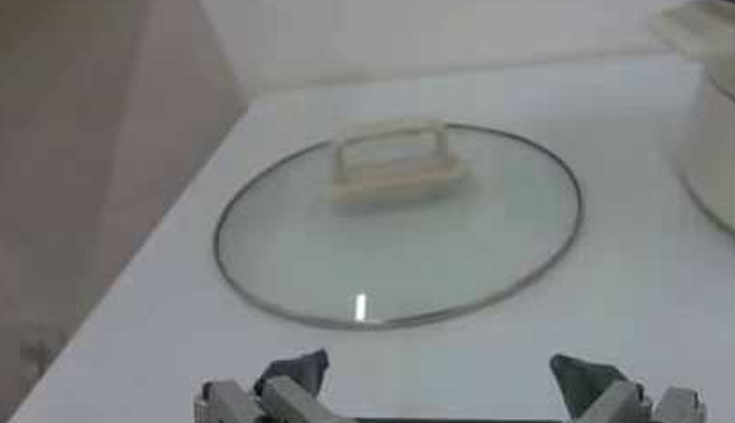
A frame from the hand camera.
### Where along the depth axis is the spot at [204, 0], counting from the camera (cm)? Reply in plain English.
It's about 70.2cm away.

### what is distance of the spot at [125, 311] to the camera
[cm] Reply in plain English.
Its depth is about 40.2cm.

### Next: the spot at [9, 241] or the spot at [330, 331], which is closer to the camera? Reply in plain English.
The spot at [330, 331] is closer.

